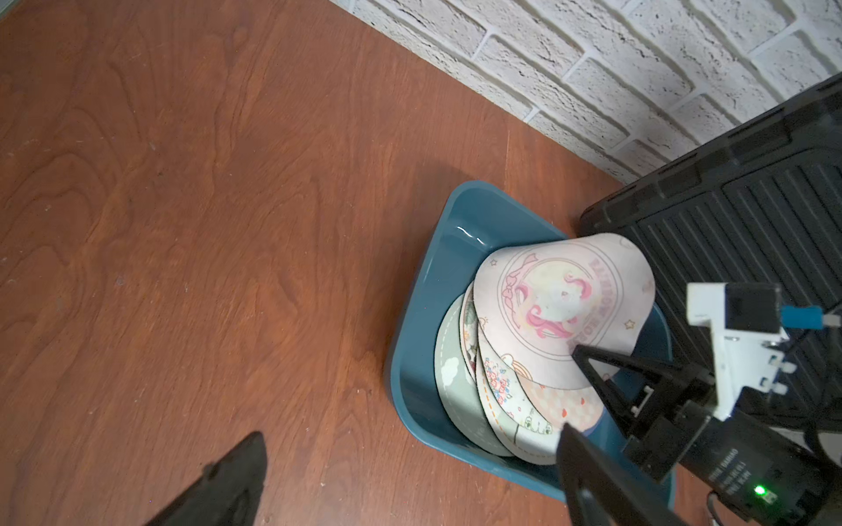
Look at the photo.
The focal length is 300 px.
### Give me the side offset to the bent unicorn coaster at 560,300, measured from the fingertips.
A: right 15 centimeters B: left 15 centimeters
A

### Along the approach direction, how far is the bent unicorn coaster at 560,300 past the fingertips?
A: 20 centimeters B: 55 centimeters C: 34 centimeters
A

